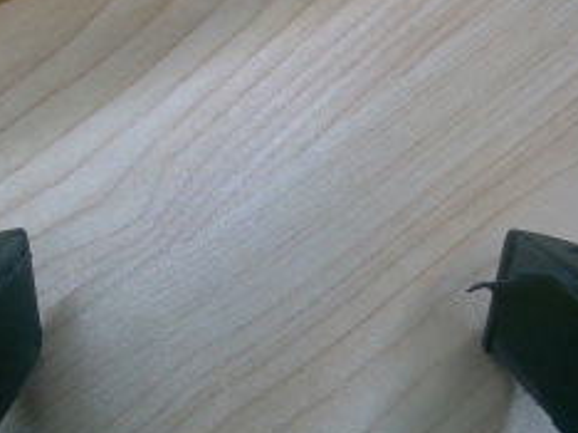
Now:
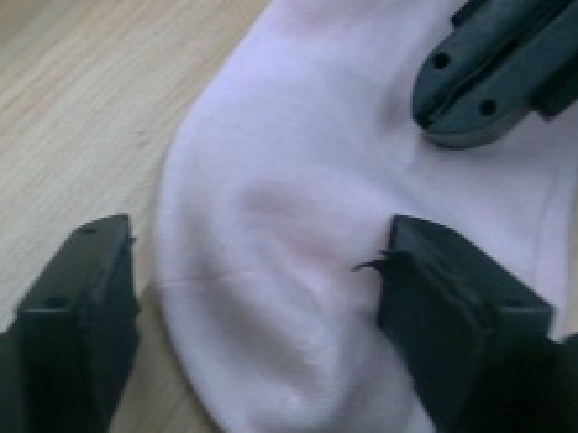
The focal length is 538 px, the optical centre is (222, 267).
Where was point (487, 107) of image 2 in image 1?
moved
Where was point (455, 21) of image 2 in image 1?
moved
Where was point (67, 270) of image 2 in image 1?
on the gripper
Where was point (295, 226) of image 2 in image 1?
out of view
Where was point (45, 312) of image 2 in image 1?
on the gripper
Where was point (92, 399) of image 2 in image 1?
on the gripper
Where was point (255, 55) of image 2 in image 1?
out of view
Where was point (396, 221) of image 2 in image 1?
on the gripper
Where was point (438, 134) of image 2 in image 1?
moved
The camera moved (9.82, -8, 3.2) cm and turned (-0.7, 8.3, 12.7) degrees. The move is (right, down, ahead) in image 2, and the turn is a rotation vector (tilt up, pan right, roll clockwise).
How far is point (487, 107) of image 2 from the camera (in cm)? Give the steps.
Same point in image 1: it moved, so can't triangulate
Estimated depth ≈ 10.9 cm
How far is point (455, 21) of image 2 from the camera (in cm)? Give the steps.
Same point in image 1: it moved, so can't triangulate
Estimated depth ≈ 11.8 cm
